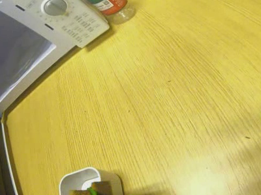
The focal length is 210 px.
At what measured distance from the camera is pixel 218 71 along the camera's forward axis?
0.258 meters

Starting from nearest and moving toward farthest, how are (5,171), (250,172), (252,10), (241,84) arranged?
1. (250,172)
2. (241,84)
3. (252,10)
4. (5,171)

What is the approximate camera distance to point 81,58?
1.392 feet

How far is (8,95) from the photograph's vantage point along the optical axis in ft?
1.525

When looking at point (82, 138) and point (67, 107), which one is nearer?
point (82, 138)

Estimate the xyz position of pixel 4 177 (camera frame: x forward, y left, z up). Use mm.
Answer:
(327, 240, -166)

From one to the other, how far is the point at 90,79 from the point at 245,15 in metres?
0.294

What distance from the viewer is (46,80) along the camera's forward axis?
1.509 ft

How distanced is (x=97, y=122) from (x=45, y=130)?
0.130m

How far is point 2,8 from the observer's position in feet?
1.007

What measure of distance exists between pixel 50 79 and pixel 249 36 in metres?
0.397

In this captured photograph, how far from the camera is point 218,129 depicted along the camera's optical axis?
223 mm

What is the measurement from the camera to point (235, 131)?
213mm

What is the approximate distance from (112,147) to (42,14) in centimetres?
28.6

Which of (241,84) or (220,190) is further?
(241,84)

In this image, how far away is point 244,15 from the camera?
277mm

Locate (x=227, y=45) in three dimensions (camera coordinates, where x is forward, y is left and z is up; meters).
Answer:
(0.269, -0.134, 0.089)

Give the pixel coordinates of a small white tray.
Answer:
(85, 179)
